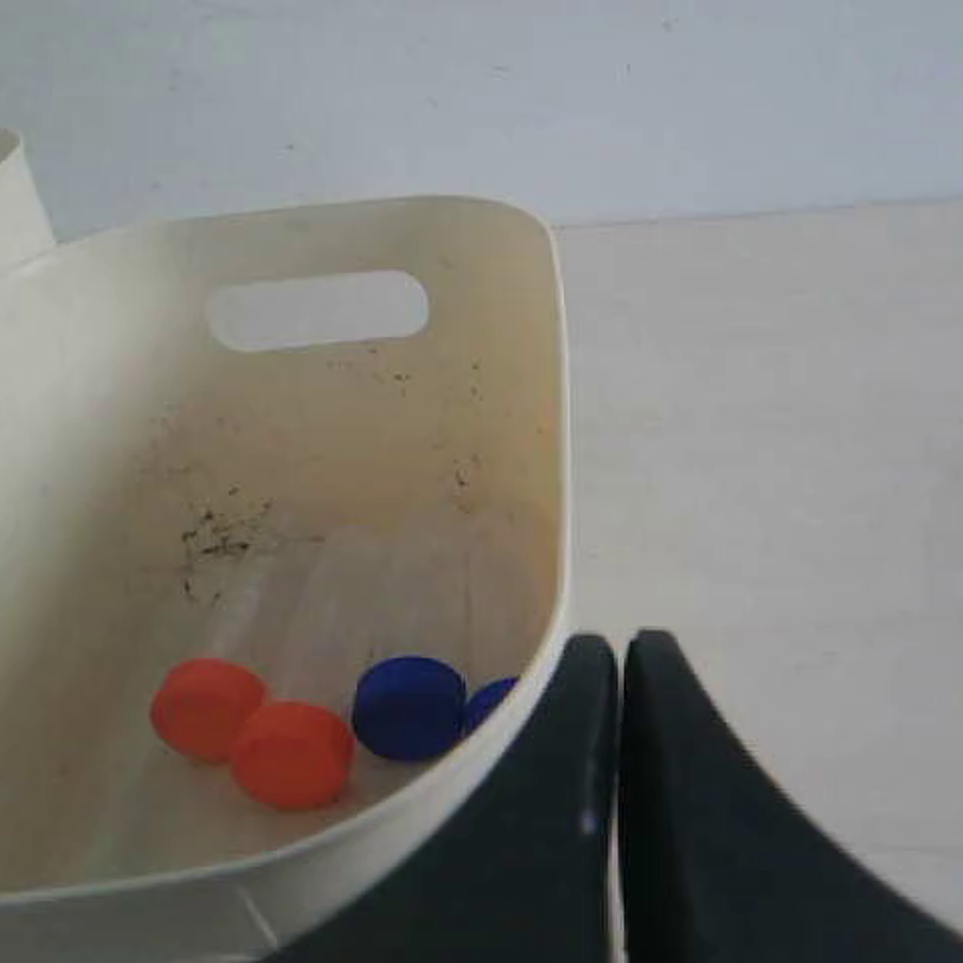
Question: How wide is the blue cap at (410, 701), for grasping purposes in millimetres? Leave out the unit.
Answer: 33

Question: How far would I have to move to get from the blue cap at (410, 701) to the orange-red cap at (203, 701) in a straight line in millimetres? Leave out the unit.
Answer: 66

